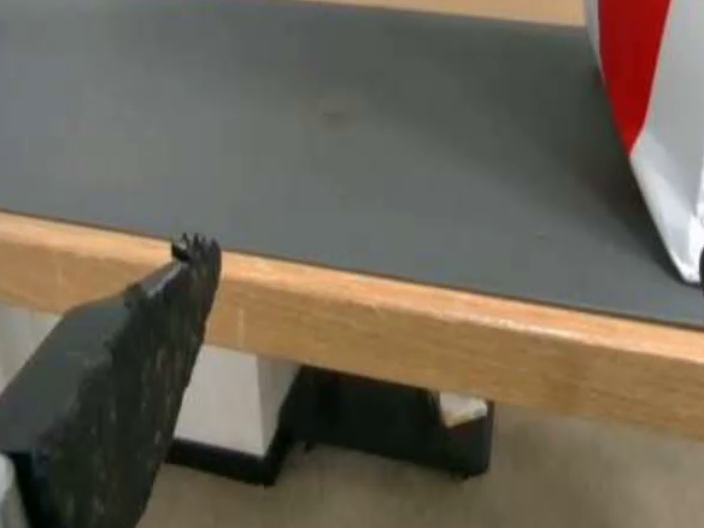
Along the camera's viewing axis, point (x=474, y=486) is 1.21 m out.
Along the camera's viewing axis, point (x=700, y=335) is 0.19 m out.
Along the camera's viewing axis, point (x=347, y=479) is 1.24 m out.
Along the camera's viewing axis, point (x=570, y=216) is 0.26 m out.
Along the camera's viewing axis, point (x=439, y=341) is 0.21 m out.
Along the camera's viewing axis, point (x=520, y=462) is 1.26 m out.
